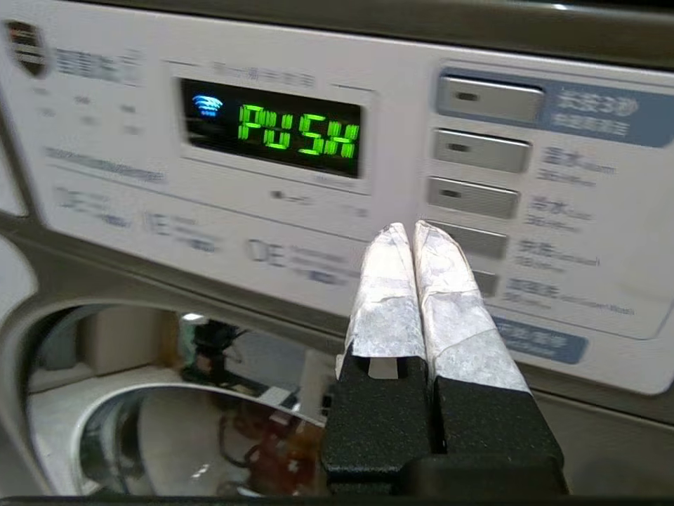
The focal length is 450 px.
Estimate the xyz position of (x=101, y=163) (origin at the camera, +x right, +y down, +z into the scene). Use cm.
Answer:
(-10.0, -3.8, 20.3)

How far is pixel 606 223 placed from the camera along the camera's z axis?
134 millimetres

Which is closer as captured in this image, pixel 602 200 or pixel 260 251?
pixel 602 200

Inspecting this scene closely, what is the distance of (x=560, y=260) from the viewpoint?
0.145 m

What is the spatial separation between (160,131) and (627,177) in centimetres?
16.3

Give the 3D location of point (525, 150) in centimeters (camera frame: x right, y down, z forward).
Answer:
(5.6, -3.0, 13.1)

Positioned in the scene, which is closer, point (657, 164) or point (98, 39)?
point (657, 164)

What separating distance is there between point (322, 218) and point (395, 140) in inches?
1.69

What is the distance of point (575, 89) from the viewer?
0.387 ft

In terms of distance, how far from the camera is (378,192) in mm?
157

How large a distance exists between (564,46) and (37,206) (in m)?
0.245

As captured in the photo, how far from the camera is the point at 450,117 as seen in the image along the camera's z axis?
0.134 m

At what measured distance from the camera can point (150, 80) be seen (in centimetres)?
17.1

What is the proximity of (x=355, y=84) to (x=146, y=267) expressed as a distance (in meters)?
0.145

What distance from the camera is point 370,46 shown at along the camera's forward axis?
13.3 cm

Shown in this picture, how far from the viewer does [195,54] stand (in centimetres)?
15.8

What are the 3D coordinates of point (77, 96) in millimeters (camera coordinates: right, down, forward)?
(-102, -62, 189)

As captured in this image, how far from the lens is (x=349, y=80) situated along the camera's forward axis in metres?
0.141

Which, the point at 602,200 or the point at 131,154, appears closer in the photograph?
the point at 602,200

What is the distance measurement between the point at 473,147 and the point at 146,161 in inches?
5.17

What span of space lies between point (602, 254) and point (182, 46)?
0.155 metres
